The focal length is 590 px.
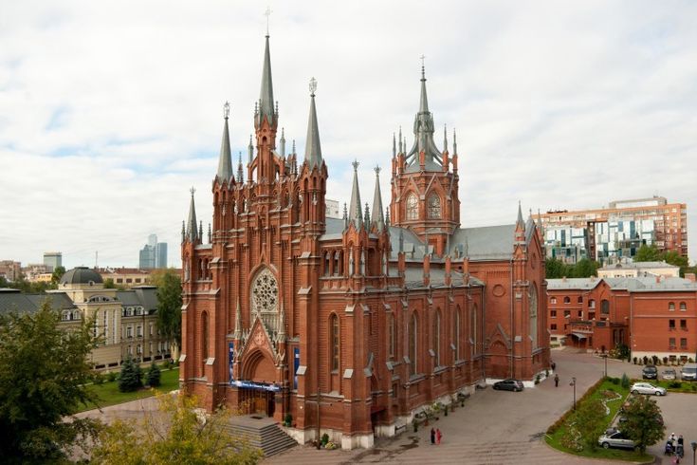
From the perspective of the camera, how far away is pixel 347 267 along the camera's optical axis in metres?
37.1

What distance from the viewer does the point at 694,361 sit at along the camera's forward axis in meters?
66.0

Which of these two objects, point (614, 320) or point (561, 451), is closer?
point (561, 451)

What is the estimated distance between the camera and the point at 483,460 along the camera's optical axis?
34094mm

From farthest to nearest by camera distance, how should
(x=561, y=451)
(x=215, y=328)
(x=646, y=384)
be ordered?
(x=646, y=384), (x=215, y=328), (x=561, y=451)

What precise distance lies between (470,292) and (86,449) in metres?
34.8

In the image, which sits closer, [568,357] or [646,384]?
[646,384]

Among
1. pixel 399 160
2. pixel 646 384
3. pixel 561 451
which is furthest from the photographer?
pixel 399 160

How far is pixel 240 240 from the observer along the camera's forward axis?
1655 inches

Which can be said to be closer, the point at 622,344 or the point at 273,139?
the point at 273,139

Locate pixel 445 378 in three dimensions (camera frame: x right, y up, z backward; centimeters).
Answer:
(783, -1179, -4812)

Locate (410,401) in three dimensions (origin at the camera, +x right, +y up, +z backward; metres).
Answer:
(4.33, -11.90, -41.78)

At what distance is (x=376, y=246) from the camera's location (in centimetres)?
3847

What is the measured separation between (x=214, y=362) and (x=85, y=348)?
41.8 ft

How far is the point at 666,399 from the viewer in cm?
4922

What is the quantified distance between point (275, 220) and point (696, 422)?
3240cm

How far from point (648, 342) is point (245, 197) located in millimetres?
51882

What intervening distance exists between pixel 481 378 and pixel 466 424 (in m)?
14.3

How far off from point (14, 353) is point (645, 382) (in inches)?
1965

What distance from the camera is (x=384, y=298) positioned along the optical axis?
1533 inches

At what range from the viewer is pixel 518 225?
185ft

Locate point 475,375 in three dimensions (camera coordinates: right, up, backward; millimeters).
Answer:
(11576, -13002, -54125)

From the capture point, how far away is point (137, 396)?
52031 millimetres
